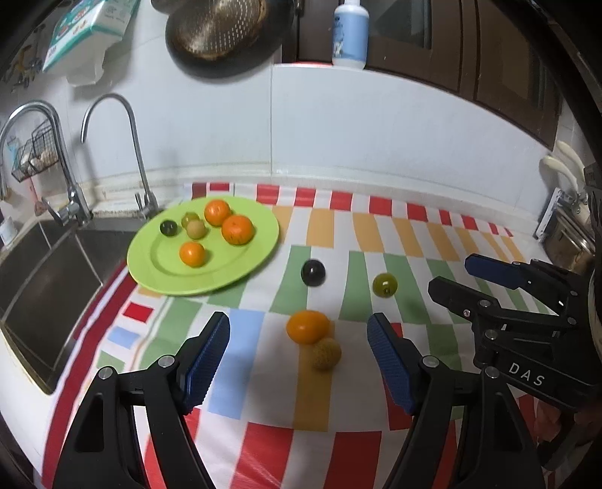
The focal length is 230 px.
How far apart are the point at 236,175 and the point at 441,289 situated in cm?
38.4

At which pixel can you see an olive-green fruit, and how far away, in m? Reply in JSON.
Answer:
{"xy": [385, 285], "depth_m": 0.232}

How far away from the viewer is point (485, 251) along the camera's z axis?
0.32 m

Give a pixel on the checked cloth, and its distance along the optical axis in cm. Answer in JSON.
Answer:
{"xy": [233, 361], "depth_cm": 18.2}

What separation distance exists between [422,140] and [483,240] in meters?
0.23

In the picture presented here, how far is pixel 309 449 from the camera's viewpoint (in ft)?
0.41

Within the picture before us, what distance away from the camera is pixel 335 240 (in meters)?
0.32

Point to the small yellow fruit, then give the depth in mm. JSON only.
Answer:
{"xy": [325, 353], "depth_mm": 172}

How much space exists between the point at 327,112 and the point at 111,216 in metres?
0.51

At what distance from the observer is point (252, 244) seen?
0.29 metres

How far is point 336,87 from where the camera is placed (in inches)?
11.76

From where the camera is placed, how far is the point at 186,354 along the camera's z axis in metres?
0.08

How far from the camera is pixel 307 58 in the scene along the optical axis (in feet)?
1.03

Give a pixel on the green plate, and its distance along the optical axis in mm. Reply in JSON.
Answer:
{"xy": [158, 274], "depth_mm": 241}

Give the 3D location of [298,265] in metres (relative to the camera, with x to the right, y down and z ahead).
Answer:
(0.000, 0.011, 0.281)

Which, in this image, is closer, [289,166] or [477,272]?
[477,272]

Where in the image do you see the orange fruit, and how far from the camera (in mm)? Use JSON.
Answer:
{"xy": [308, 327], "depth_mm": 185}

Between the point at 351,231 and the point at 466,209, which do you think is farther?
the point at 466,209

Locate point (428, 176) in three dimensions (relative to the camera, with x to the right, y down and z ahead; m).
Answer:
(0.251, -0.153, 0.377)

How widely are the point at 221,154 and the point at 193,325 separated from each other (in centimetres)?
32.2

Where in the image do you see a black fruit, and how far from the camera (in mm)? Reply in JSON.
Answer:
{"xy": [313, 272], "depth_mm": 244}

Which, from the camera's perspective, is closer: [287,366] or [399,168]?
[287,366]

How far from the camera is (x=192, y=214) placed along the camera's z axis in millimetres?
314
